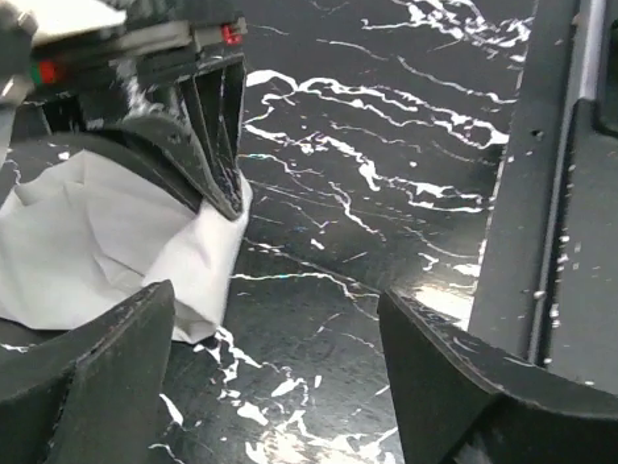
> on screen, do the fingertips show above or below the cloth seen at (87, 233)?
Below
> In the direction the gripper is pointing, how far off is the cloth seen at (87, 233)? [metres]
0.106 metres
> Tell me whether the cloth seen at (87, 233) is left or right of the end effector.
Left
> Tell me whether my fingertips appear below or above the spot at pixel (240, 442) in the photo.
Above
